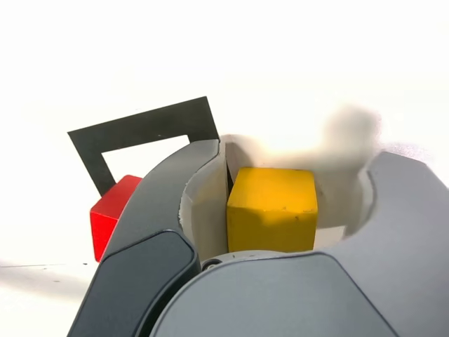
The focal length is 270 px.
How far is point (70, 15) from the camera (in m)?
0.140
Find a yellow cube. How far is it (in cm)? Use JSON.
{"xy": [271, 208], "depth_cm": 12.1}
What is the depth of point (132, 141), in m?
0.167
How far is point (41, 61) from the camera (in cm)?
15.6
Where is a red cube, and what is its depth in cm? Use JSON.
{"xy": [112, 215], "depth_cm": 14.5}
